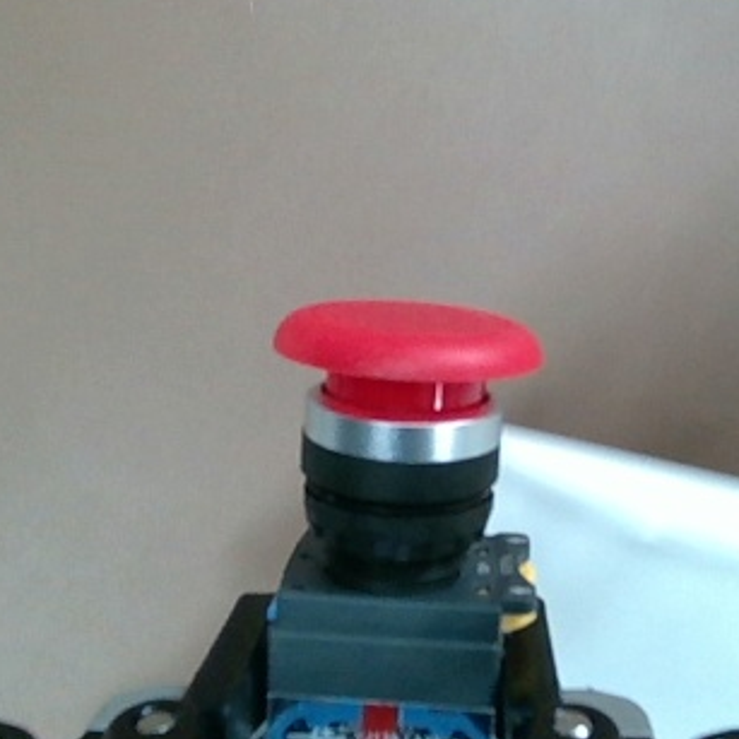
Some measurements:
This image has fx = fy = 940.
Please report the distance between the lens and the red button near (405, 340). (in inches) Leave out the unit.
5.2
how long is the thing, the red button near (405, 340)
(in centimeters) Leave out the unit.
3.6
